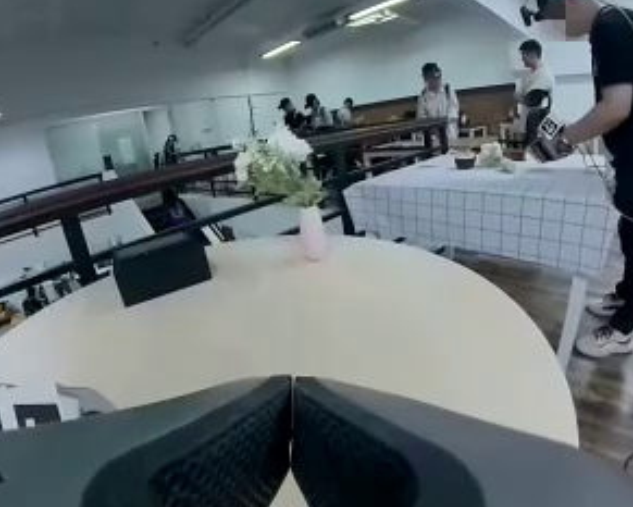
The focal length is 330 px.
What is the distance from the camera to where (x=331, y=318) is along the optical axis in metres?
0.536

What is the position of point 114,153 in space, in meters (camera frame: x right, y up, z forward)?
(-3.550, 1.717, 5.025)

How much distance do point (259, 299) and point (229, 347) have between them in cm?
14.5

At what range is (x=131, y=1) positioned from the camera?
11.185ft

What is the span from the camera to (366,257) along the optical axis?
73.8 cm

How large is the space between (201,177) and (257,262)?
0.550m

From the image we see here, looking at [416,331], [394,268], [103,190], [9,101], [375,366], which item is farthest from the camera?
[9,101]

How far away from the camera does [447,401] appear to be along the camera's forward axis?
0.348 m

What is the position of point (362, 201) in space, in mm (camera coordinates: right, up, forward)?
(208, 236, 1473)

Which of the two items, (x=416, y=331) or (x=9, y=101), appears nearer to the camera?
(x=416, y=331)

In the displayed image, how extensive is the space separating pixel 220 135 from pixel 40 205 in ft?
17.557

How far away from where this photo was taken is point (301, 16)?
492.8 cm

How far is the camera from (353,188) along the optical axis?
4.874 ft

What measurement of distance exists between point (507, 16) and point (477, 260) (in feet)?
10.860

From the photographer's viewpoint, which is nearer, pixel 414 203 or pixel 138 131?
pixel 414 203

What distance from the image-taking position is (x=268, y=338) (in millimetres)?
505

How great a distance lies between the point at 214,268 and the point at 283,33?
6.147m

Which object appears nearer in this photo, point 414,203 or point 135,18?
point 414,203

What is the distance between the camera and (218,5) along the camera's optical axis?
13.964ft

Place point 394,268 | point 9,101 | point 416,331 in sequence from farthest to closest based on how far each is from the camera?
1. point 9,101
2. point 394,268
3. point 416,331

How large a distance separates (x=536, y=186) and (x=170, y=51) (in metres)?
6.200

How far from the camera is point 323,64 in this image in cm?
549.3

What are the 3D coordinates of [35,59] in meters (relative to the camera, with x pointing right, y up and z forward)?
(-4.349, 2.932, 3.587)
